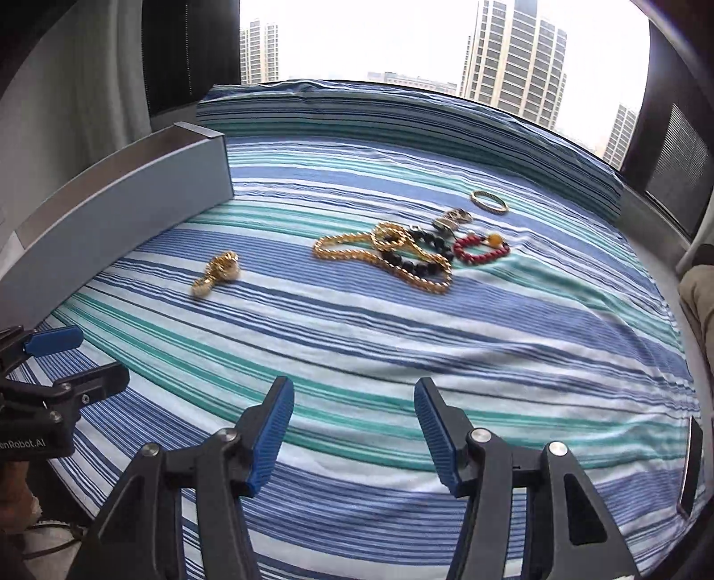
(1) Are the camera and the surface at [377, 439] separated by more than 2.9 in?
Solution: yes
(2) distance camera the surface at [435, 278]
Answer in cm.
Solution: about 25.5 cm
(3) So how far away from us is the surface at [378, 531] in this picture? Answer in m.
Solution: about 0.121 m
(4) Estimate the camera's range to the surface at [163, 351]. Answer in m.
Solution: about 0.187 m
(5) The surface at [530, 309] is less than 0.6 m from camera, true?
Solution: yes
